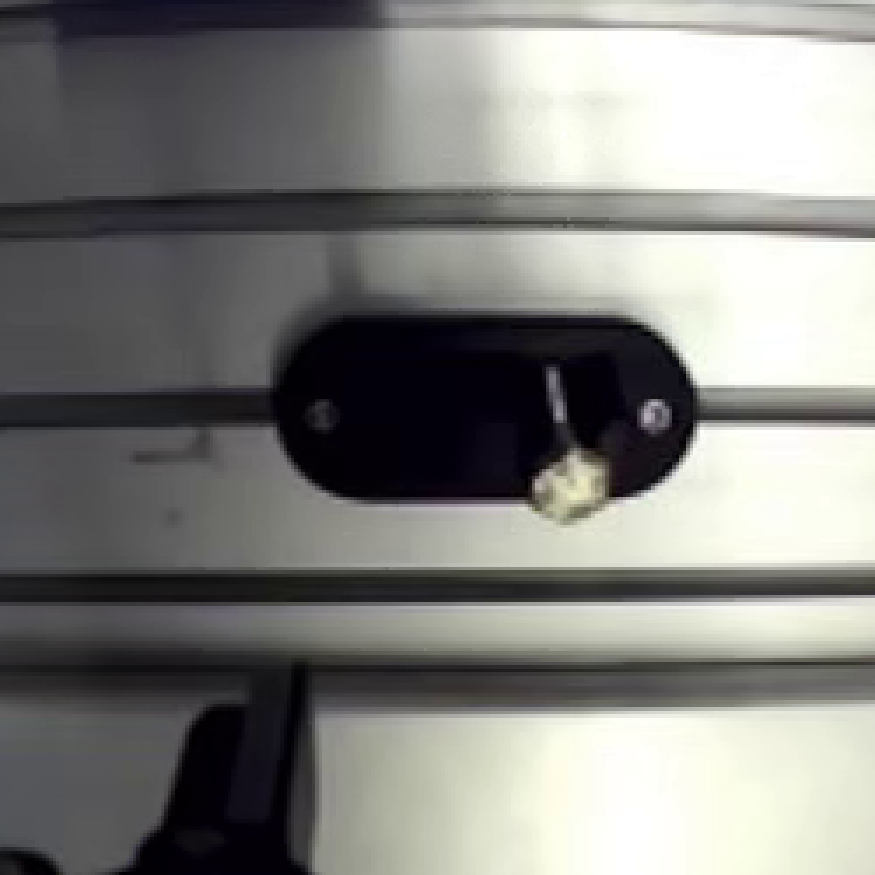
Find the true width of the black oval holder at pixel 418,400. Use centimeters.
Somewhere near 4 cm.
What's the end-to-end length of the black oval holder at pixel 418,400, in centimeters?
About 10 cm, I think.
